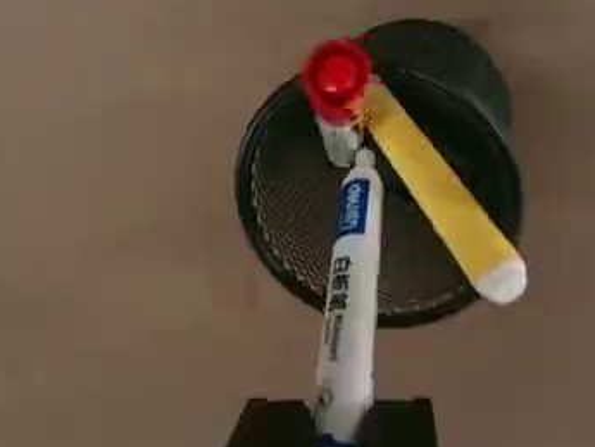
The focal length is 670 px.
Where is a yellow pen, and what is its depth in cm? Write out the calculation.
Position in the image: (438, 202)
Endpoints: (420, 207), (460, 180)
Apparent size = √((460 - 420)² + (207 - 180)²) = 48 px
True size ≈ 1.5 cm
Distance = focal length × true size / apparent size = 670 × 1.5 / 48 = 20.9 cm
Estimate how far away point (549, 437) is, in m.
0.352
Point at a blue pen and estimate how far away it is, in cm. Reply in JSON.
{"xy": [344, 295], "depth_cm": 16.9}
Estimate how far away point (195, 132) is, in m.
0.308
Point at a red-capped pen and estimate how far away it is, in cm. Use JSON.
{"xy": [337, 83], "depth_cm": 17.3}
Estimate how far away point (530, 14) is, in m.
0.262
